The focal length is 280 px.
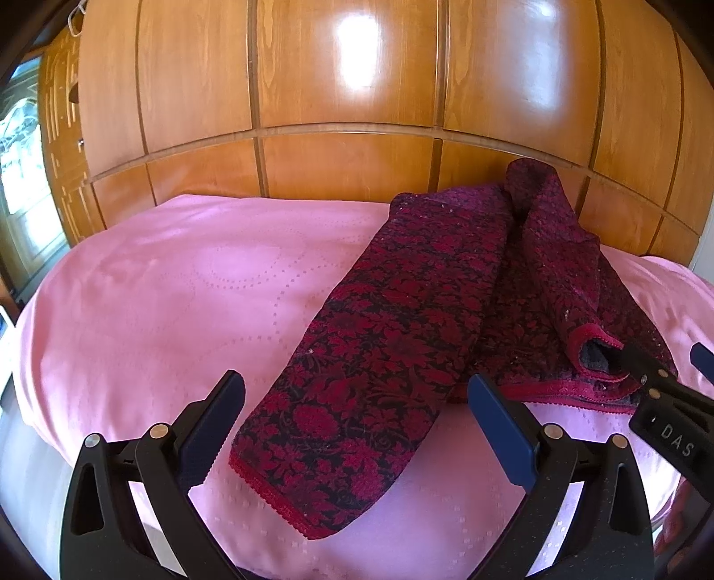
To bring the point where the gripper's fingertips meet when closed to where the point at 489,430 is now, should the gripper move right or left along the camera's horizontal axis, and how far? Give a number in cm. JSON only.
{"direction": "right", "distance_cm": 4.8}

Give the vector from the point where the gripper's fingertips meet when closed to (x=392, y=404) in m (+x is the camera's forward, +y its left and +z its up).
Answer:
(0.048, -0.023, -0.038)

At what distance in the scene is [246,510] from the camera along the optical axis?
0.457 feet

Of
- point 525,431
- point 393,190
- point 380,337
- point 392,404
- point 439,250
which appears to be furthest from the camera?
point 393,190

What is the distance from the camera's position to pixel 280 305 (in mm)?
293

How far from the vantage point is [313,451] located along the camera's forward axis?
0.150 m

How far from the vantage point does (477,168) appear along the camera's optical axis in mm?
536

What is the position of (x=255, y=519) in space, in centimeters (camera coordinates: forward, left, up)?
(13.5, 7.1, -15.2)

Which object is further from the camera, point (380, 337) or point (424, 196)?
point (424, 196)

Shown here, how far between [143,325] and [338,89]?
56.1 cm

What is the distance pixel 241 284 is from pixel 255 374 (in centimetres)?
13.8

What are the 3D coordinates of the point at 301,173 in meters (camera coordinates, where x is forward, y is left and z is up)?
(0.608, 0.137, 0.303)

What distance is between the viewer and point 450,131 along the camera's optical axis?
0.493 metres

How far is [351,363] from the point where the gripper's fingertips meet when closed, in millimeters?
77

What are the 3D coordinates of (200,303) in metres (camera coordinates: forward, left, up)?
(0.303, 0.196, -0.005)

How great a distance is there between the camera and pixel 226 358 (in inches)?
9.51

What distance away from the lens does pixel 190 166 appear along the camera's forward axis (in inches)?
23.53

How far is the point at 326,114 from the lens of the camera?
0.502 m

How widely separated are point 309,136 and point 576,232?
1.928 ft

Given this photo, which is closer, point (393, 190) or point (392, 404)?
point (392, 404)

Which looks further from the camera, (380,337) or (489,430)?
(380,337)

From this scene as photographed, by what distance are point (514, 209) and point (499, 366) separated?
1.172 ft

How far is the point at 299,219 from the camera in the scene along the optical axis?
47.0 centimetres

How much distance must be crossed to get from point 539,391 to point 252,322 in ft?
0.910

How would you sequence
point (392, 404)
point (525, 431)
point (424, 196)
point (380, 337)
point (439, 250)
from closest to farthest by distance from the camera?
1. point (525, 431)
2. point (392, 404)
3. point (380, 337)
4. point (439, 250)
5. point (424, 196)

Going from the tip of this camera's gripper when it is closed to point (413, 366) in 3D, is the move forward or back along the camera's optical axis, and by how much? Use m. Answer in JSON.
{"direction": "forward", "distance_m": 0.073}

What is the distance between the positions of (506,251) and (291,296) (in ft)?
0.943
